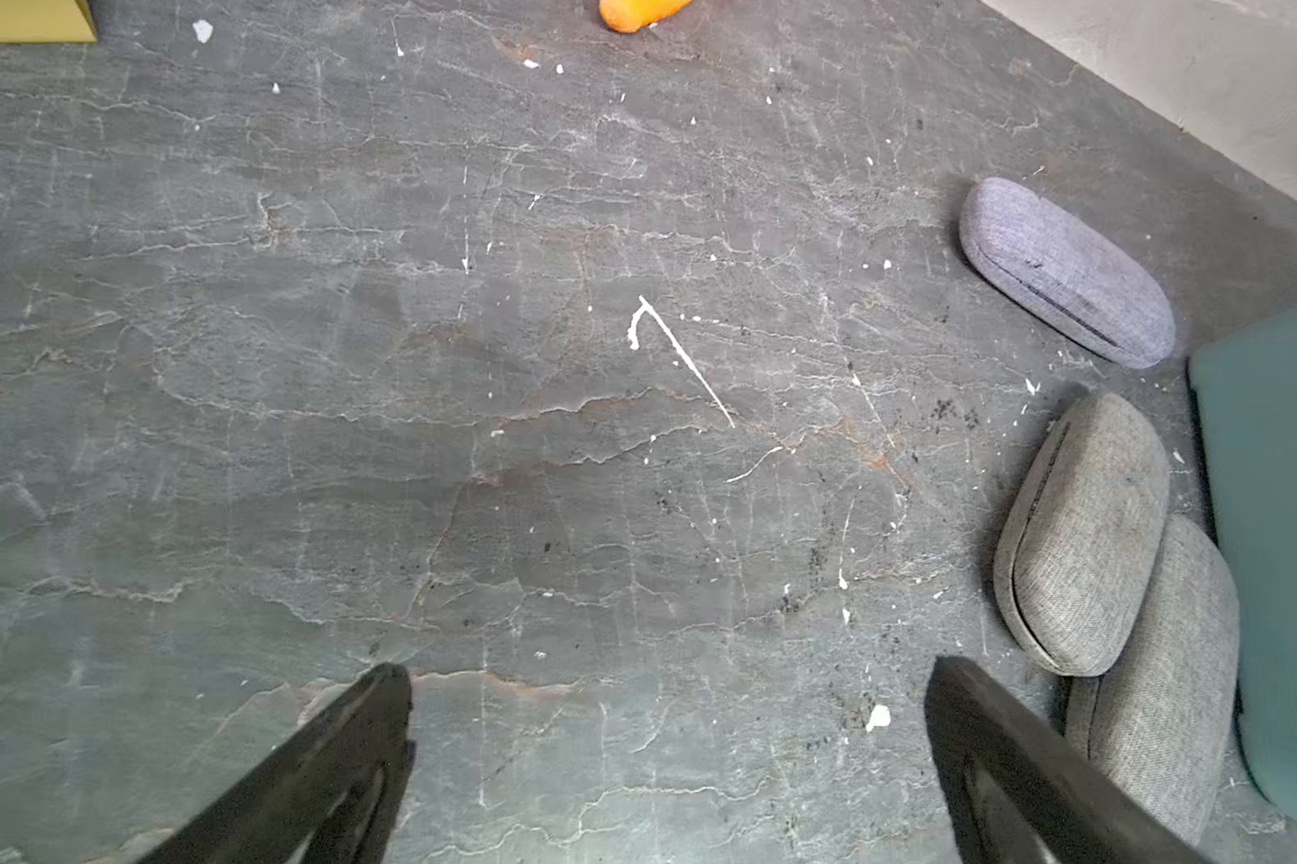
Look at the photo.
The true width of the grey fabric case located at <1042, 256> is 0.059 meters.
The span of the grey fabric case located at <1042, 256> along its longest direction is 0.156 meters.
